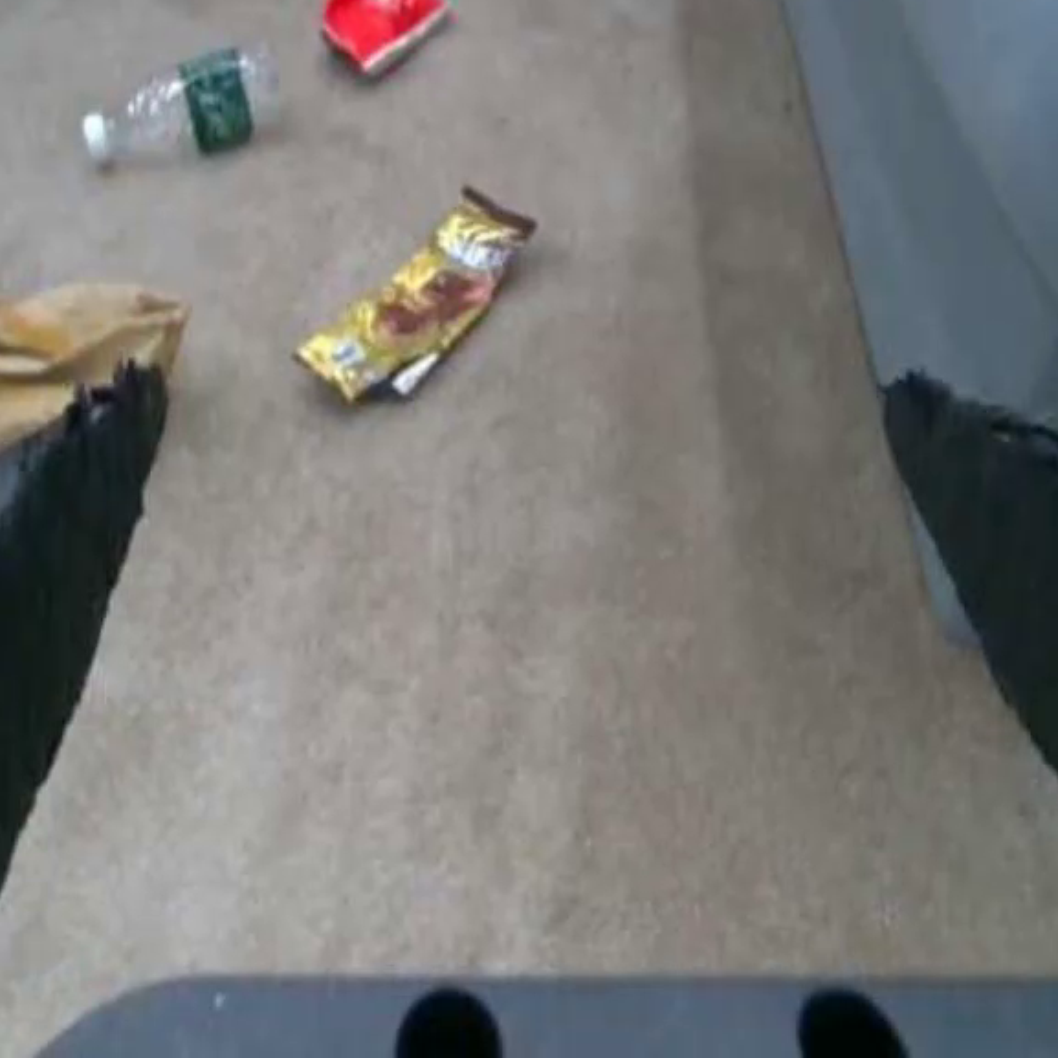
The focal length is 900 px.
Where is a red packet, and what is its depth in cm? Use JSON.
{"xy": [382, 10], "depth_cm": 94.2}
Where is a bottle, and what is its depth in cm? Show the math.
Location: (217, 98)
Opposite edges: (87, 145), (277, 82)
Size in pixels = √((277 - 87)² + (145 - 82)²) = 200 px
Actual size ≈ 17.7 cm
Distance from the camera = focal length · actual size / size in pixels = 900 · 17.7 / 200 = 79.7 cm
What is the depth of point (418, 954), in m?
0.409
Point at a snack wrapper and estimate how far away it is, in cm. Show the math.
Location: (395, 336)
Opposite edges: (338, 388), (513, 213)
Size in pixels = √((513 - 338)² + (388 - 213)²) = 247 px
Actual size ≈ 19.2 cm
Distance from the camera = focal length · actual size / size in pixels = 900 · 19.2 / 247 = 70.0 cm
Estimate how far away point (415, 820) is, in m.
0.447
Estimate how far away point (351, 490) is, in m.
0.582
